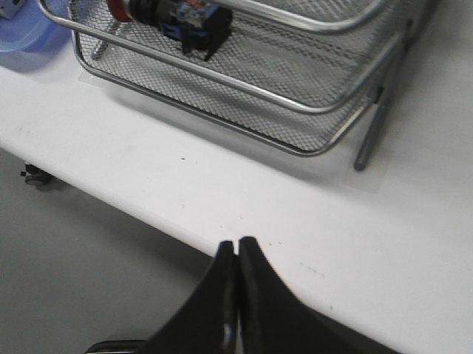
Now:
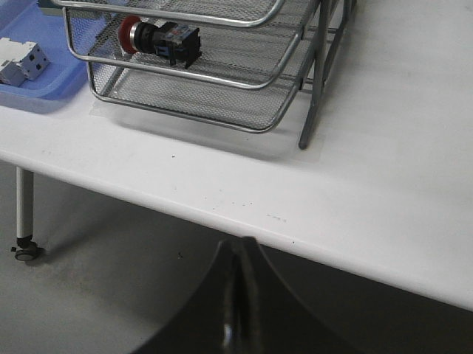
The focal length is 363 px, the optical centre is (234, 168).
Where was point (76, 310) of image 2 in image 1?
[87, 238]
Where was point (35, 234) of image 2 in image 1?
hidden
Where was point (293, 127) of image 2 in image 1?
[348, 134]
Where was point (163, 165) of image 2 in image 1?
[170, 170]
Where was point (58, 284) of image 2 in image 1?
[68, 211]
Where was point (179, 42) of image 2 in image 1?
[199, 24]
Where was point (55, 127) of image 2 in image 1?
[36, 94]
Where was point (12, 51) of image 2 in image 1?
out of view
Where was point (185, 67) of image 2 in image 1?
[205, 58]
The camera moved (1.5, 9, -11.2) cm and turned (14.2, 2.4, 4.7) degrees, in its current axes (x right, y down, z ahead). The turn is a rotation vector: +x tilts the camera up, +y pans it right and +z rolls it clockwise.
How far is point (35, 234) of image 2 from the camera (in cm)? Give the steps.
Same point in image 1: hidden, so can't triangulate
Depth by eye: about 132.8 cm
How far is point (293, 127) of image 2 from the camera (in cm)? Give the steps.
Same point in image 1: (348, 134)
Lens distortion: small
Corrected for the turn = (348, 134) rotated by (-14.2, -2.4, -4.7) degrees = (332, 216)
Parallax in y = 216 - 127 = 89 px
Pixels from centre = 216 - 168 = 48 px
Depth = (focal length * move down - pixels from centre * move ahead) / parallax = (363 * 9 - 48 * (-11.2)) / 89 = (3267 - (-537.6)) / 89 = 3804.6 / 89 = 42.7 cm
